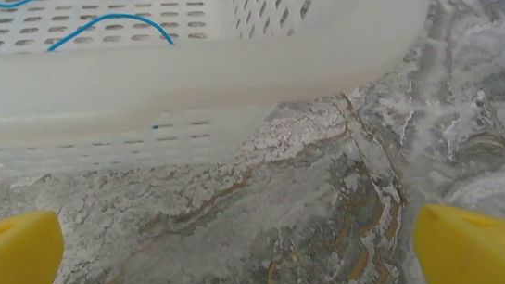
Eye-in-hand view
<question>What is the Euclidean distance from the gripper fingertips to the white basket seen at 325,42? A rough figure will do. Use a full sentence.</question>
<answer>The gap between the jaw tips and the white basket seen at 325,42 is about 5 cm.</answer>
